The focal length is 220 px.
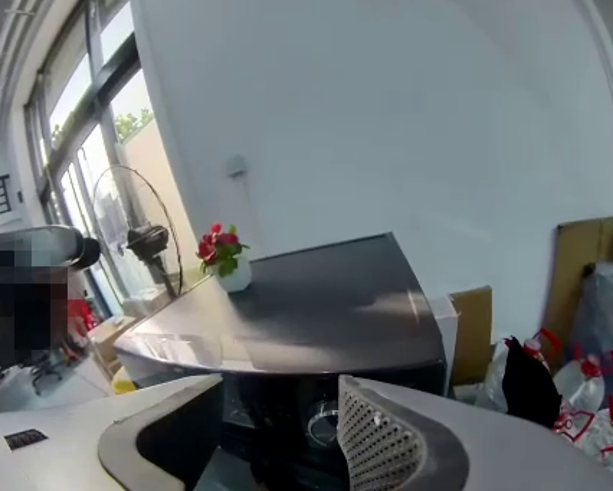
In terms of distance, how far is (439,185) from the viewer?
2.565ft

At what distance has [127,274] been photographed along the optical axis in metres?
1.839

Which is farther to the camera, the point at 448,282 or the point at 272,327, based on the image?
the point at 448,282

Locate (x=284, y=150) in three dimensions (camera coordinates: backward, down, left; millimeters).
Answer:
(-880, -398, 85)

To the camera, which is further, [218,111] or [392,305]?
[218,111]

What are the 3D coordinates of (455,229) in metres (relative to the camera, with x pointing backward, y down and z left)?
(-0.809, -0.074, -0.596)

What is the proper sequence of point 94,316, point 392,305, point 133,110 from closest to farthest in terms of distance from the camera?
point 392,305
point 133,110
point 94,316

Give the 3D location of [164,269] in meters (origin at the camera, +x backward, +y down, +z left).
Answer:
(-0.992, 0.116, 0.746)

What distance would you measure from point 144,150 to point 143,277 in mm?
1205

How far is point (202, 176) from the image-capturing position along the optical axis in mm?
988

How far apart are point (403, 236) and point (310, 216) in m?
0.393

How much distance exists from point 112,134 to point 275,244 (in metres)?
1.917

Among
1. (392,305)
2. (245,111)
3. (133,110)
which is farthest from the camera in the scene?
(133,110)

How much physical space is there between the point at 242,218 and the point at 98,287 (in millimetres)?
2802

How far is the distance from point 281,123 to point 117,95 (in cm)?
180.5

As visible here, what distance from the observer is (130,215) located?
1595 millimetres

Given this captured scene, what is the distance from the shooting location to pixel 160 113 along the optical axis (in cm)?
92.7

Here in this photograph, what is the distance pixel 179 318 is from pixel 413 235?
2.838 ft

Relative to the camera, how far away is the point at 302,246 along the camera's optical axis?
0.982m

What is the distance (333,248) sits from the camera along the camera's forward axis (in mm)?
620

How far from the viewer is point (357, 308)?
0.279m

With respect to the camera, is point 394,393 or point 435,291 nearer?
point 394,393

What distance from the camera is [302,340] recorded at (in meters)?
0.238
